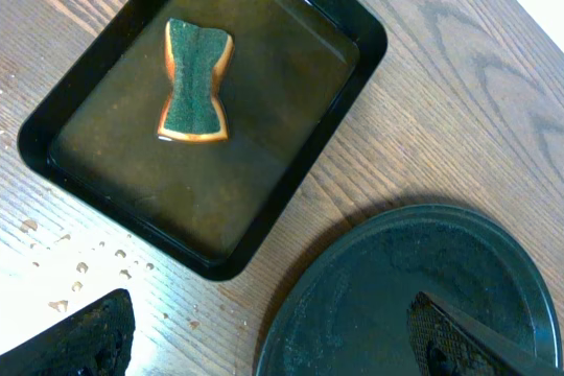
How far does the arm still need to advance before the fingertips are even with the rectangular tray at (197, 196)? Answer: about 19.0 cm
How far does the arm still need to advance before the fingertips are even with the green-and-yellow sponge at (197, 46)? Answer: about 22.1 cm
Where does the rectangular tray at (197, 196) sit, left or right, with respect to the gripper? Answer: left
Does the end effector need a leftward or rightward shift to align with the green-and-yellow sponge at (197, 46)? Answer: left
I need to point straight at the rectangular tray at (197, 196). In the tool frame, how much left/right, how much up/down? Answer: left by 6.3 cm and down by 6.4 cm
